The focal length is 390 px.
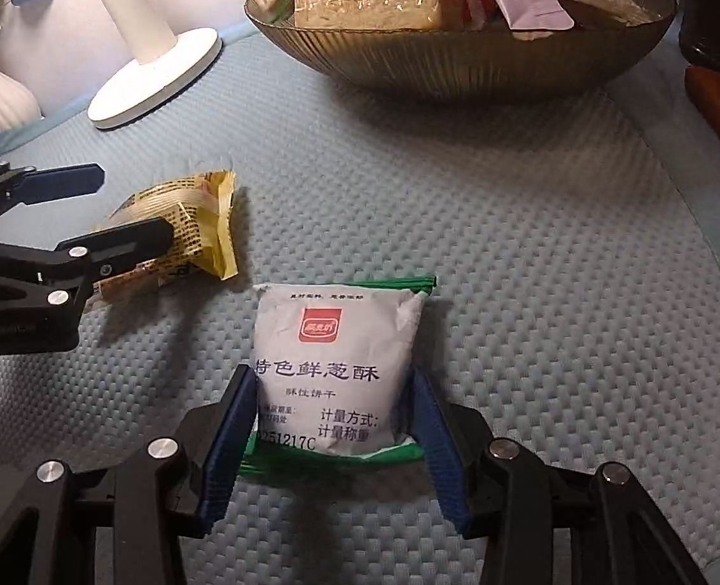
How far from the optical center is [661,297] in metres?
0.124

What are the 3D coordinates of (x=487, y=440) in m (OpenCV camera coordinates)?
(0.030, 0.035, 0.085)

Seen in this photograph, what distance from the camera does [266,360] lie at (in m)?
0.119

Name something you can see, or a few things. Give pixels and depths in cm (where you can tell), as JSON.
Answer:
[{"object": "full bowl", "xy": [458, 62], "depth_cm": 13.7}, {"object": "black mug", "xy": [719, 21]}, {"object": "white packet", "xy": [338, 361], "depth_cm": 11.3}, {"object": "dimpled weave", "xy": [554, 253], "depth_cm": 14.5}, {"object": "mat", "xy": [522, 240], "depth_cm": 15.1}]

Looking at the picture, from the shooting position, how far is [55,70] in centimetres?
37.2

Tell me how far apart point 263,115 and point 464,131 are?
13.1 cm

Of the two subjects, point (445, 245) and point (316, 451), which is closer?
point (316, 451)

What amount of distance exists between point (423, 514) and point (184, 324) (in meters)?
0.127

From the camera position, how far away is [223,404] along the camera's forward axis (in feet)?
0.308

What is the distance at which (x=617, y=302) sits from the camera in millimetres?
129

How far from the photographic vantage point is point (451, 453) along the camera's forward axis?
0.264ft

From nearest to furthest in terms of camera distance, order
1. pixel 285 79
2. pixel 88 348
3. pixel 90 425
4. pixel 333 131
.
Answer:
1. pixel 90 425
2. pixel 88 348
3. pixel 333 131
4. pixel 285 79

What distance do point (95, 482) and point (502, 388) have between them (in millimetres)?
122

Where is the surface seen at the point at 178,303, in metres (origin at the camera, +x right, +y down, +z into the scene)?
(-0.085, 0.006, 0.172)

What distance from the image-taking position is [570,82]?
0.145m

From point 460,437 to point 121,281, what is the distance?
0.163 metres

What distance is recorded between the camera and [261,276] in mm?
169

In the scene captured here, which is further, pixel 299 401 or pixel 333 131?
pixel 333 131
